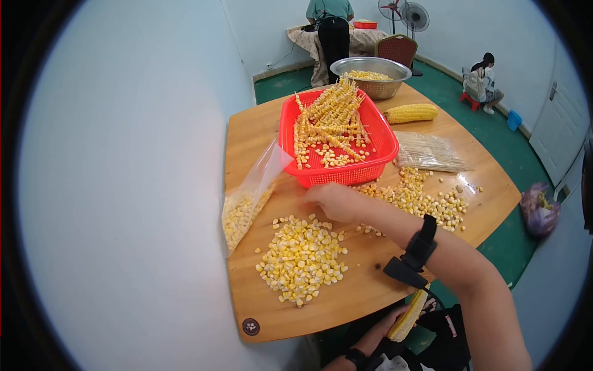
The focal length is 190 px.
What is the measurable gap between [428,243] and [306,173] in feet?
0.785

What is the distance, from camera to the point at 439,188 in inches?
14.37

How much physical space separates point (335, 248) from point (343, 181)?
0.140 meters

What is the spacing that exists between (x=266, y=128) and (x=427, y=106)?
0.539m

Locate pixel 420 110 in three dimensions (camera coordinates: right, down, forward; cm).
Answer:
(34.2, -23.3, 47.4)

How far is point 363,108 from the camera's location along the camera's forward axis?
0.481 metres

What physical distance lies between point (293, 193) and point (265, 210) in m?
0.079

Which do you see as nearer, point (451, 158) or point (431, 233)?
point (431, 233)

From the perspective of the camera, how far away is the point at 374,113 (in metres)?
0.427

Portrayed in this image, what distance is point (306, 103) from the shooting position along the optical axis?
53.0cm

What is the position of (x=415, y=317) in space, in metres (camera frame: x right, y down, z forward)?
(0.284, 0.348, 0.358)

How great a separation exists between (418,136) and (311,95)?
329 millimetres

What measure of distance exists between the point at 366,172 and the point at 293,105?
30.3 centimetres

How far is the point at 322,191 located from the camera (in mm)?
309

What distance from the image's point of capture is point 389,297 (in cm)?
25.9

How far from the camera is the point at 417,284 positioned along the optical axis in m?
0.221

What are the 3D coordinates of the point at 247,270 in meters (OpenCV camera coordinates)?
(-0.114, 0.157, 0.319)

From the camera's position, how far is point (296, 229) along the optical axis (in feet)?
1.141

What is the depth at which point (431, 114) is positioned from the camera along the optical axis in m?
0.482
